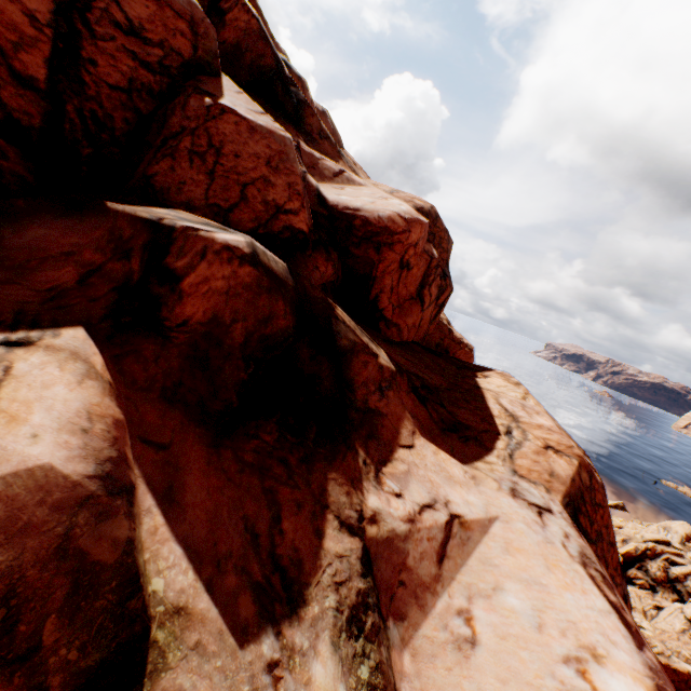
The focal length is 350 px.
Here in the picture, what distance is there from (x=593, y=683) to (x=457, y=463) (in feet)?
16.1

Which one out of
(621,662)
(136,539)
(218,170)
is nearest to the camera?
(136,539)

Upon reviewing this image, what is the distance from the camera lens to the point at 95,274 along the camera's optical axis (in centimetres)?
665

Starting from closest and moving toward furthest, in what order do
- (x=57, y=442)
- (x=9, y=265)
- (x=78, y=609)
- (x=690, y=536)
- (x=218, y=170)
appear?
1. (x=78, y=609)
2. (x=57, y=442)
3. (x=9, y=265)
4. (x=218, y=170)
5. (x=690, y=536)

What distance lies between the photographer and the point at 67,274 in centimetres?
623

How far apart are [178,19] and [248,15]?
6.30 meters

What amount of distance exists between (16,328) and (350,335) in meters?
7.05

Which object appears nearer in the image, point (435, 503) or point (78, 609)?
point (78, 609)

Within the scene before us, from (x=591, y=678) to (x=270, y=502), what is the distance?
6.74 m

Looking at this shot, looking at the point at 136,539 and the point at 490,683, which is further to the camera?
the point at 490,683

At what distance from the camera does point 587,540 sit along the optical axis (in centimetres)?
1047

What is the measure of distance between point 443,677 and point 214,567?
4.76m

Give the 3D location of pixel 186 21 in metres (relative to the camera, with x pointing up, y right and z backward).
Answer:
(10.59, -5.20, -11.28)

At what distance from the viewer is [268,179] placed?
10.8 metres

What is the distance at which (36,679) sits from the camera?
3133 mm

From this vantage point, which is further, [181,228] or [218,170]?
[218,170]

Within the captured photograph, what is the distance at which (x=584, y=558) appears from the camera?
8.69m

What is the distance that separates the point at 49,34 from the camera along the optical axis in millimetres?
8789

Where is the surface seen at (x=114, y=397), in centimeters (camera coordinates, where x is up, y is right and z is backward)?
(-81, -355, -532)

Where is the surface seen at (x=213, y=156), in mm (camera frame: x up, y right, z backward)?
(5544, -3870, -10109)

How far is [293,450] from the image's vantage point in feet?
24.3

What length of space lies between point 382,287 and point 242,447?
9.86 m

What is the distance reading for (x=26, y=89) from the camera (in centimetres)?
884
